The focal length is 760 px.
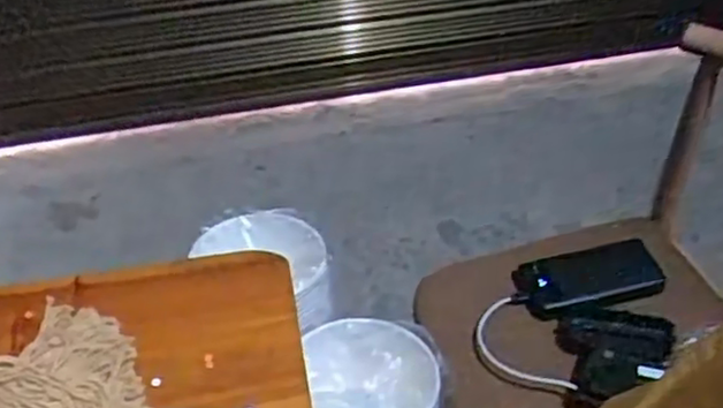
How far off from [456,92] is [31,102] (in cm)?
96.2

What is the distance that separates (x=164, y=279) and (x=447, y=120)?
123.8 cm

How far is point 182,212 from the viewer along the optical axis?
150.4cm

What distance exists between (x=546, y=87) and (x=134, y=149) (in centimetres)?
97.8

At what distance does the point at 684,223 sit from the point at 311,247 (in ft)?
1.457

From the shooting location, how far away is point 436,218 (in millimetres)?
1498

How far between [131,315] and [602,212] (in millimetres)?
1257

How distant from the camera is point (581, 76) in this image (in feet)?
6.058

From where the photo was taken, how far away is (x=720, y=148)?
2.878 ft

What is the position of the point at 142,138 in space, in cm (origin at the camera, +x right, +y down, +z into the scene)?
(-50.9, -15.1, 176.4)

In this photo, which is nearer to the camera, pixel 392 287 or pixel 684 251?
pixel 684 251

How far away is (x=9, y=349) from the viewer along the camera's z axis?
490 mm

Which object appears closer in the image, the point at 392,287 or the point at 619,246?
the point at 619,246

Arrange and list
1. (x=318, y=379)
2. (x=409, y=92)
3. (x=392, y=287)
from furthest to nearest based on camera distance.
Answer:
(x=409, y=92) > (x=392, y=287) > (x=318, y=379)

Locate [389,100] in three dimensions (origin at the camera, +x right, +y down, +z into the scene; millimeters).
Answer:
(67, -246, 1816)

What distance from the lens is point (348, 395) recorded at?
771 mm

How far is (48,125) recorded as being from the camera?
5.701 feet

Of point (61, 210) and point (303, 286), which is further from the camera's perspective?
point (61, 210)

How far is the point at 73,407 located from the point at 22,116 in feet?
4.705

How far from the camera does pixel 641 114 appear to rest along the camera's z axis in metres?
1.696

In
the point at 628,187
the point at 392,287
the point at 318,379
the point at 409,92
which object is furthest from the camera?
the point at 409,92

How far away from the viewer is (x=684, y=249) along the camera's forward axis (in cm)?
89.0

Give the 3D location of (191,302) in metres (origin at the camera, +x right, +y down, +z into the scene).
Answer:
(-0.112, 0.065, 0.500)
